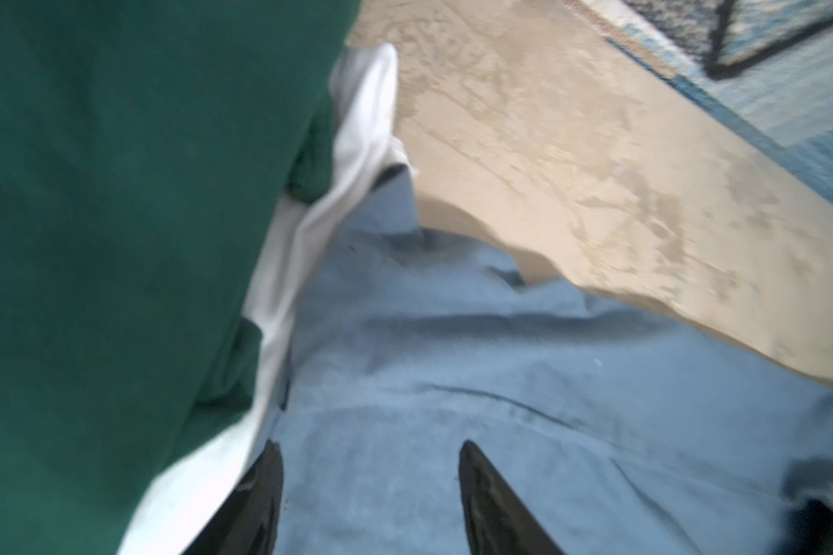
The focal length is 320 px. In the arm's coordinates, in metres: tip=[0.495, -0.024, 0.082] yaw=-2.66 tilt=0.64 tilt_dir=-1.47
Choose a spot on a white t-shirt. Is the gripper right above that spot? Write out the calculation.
White t-shirt: at (361, 123)
Going straight down, the gripper lands at: (333, 403)
Error right in the image ≈ 0.003 m
Error up in the image ≈ 0.112 m
Image right, in the arm's axes = (cos(yaw), sin(yaw)) = (cos(-2.66), sin(-2.66)) = (-0.886, -0.463)
Image up, in the arm's axes = (-sin(yaw), cos(yaw)) = (0.463, -0.886)
Move = error right × image right + error up × image up = 0.003 × (-0.886, -0.463) + 0.112 × (0.463, -0.886) = (0.049, -0.101) m
New position = tip + move = (0.495, -0.024) + (0.049, -0.101) = (0.544, -0.125) m
Distance to move = √(0.049² + (-0.101)²) = 0.112 m
Lined up (within 0.02 m)? 0.112 ≥ 0.02, so no
